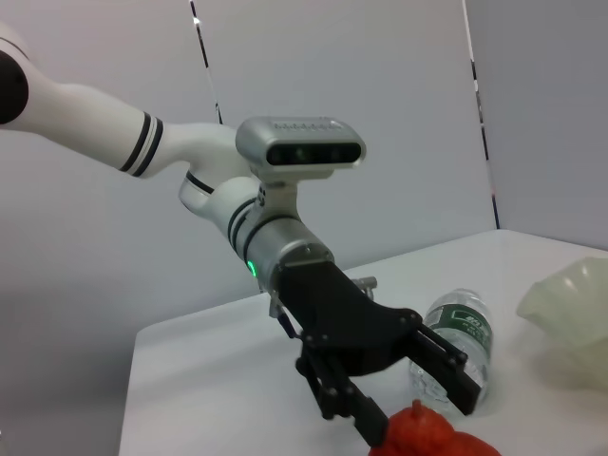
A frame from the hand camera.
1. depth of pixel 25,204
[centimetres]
80.4cm
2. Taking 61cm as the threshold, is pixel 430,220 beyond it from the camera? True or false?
True
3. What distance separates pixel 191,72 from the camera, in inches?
32.7in
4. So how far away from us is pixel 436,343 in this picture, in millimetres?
355mm
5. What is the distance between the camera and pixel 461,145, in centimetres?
93.1cm
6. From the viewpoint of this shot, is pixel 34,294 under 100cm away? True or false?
True
